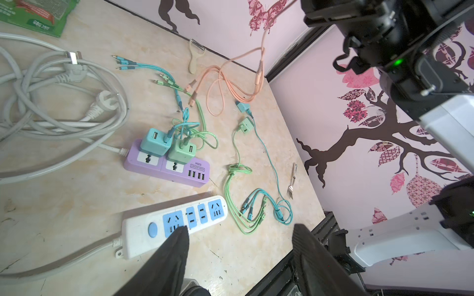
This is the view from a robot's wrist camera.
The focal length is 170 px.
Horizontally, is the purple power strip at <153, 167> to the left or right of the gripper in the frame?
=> left
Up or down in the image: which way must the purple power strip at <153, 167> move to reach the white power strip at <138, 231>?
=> down
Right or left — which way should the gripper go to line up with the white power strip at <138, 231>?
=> left
